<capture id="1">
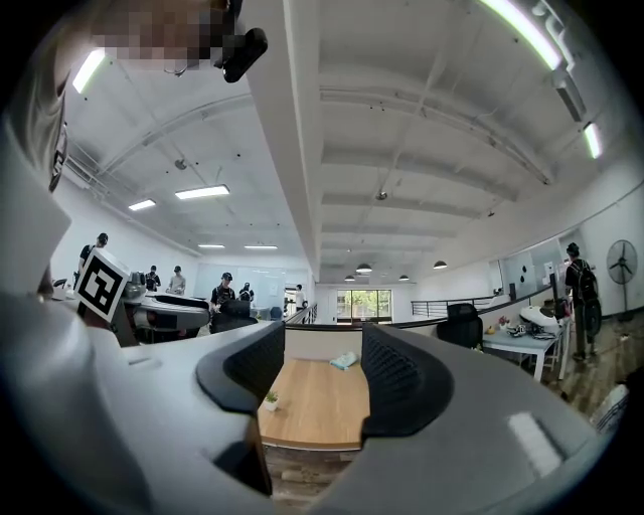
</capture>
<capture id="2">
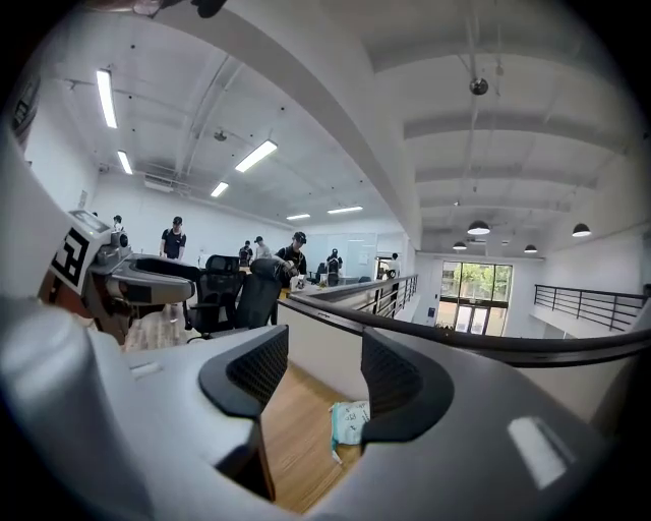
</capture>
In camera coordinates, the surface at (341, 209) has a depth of 476 centimeters.
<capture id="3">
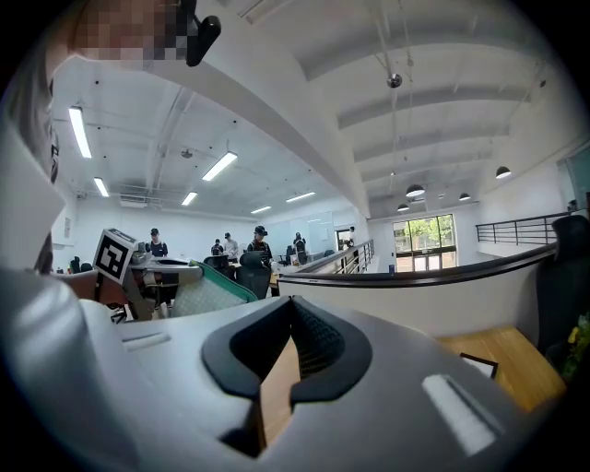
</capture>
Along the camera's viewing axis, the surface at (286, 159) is 393 centimeters out.
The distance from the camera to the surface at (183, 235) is 450 centimeters.
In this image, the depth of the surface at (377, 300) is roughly 50 centimeters.
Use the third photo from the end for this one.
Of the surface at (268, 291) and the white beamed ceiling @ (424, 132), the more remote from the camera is the surface at (268, 291).
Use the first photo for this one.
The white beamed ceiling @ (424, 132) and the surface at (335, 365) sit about 329 centimeters from each other.
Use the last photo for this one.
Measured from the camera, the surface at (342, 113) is 234 centimeters away.
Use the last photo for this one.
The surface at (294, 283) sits 76 centimeters from the camera.
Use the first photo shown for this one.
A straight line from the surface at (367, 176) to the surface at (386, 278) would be 480 centimeters long.
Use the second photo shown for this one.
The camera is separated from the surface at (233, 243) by 521 centimeters.
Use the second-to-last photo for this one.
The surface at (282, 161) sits 363 centimeters from the camera.
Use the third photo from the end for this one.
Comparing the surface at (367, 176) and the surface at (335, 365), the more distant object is the surface at (367, 176).
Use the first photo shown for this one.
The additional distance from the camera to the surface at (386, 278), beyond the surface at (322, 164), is 363 centimeters.
